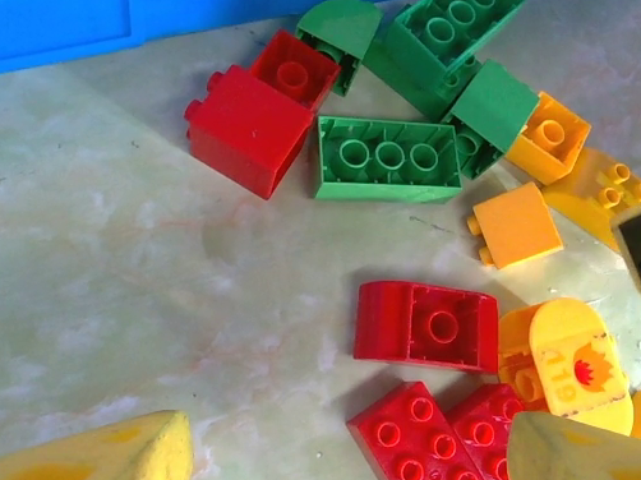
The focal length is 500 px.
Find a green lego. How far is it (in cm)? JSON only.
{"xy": [339, 28], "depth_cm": 21.6}
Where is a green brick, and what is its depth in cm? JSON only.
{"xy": [441, 31], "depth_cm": 21.9}
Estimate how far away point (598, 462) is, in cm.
7.0
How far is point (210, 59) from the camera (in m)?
0.232
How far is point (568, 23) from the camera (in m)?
0.297
